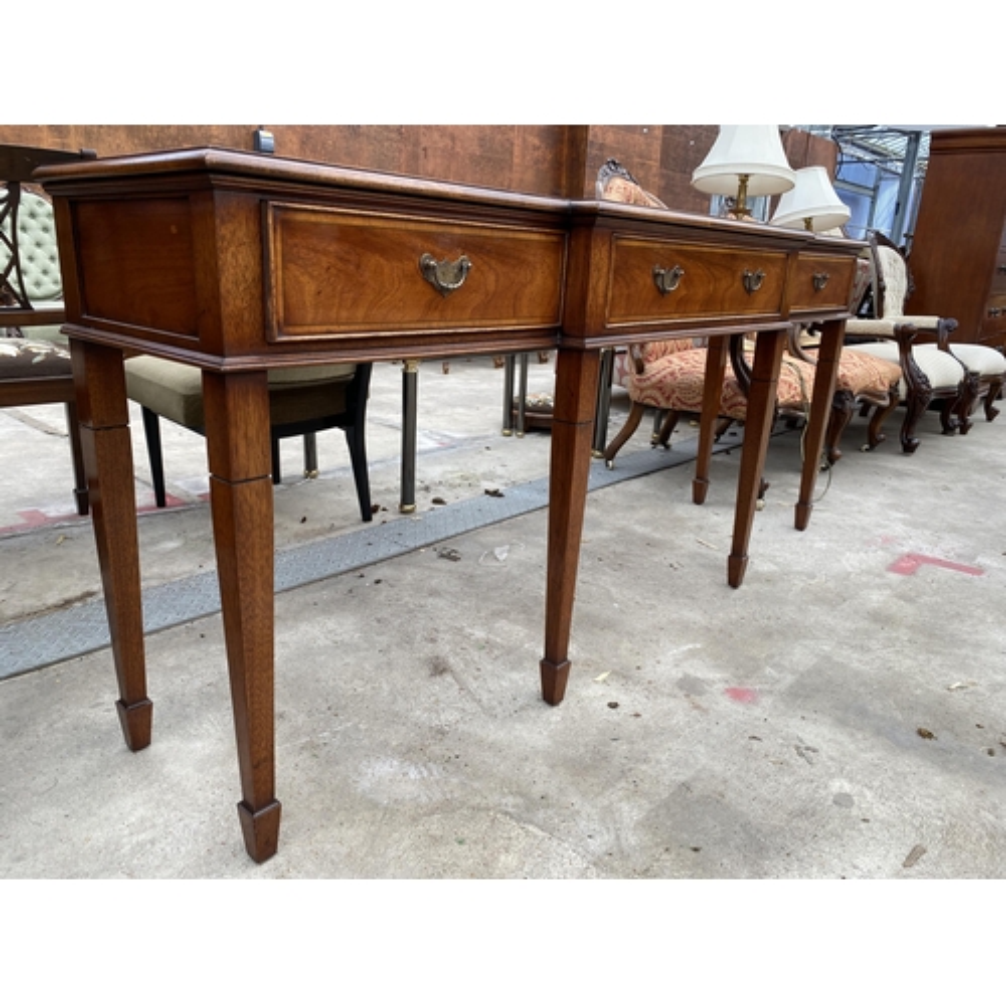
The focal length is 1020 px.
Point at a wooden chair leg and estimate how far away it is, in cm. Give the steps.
Location: (77, 461)
Opposite edges: (71, 403), (83, 516)
Apparent size = √((83 - 71)² + (516 - 403)²) = 114 px
Physical size ≈ 26.3 cm
Depth = focal length · physical size / apparent size = 1020 · 26.3 / 114 = 235.3 cm
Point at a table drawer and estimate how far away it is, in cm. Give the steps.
Location: (405, 274)
Opposite edges: (266, 270), (562, 278)
Apparent size = √((562 - 266)² + (278 - 270)²) = 296 px
Physical size ≈ 39.4 cm
Depth = focal length · physical size / apparent size = 1020 · 39.4 / 296 = 135.8 cm
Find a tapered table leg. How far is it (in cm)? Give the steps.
Location: (248, 584)
Opposite edges: (236, 375), (260, 862)
Apparent size = √((260 - 236)² + (862 - 375)²) = 488 px
Physical size ≈ 63.4 cm
Depth = focal length · physical size / apparent size = 1020 · 63.4 / 488 = 132.5 cm
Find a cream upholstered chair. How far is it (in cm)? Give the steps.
Location: (286, 411)
Opposite edges: (129, 397), (365, 421)
Apparent size = √((365 - 129)² + (421 - 397)²) = 237 px
Physical size ≈ 51.6 cm
Depth = focal length · physical size / apparent size = 1020 · 51.6 / 237 = 222.1 cm
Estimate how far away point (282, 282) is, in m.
1.260
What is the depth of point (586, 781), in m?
1.566
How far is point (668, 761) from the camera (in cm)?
161.1
